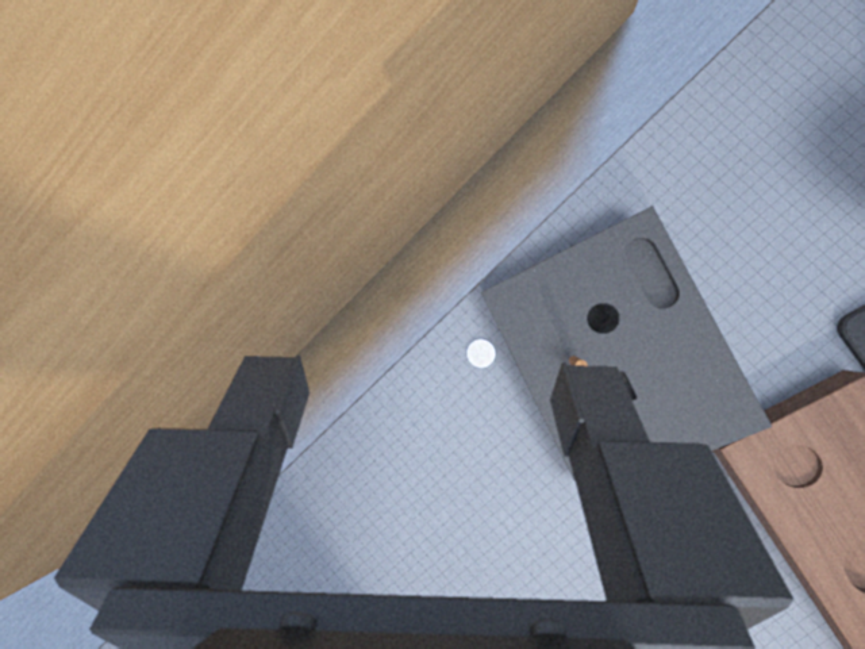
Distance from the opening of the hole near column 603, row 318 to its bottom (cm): 3
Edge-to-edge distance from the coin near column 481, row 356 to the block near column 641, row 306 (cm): 1
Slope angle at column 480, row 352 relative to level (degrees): 0
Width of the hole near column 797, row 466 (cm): 3
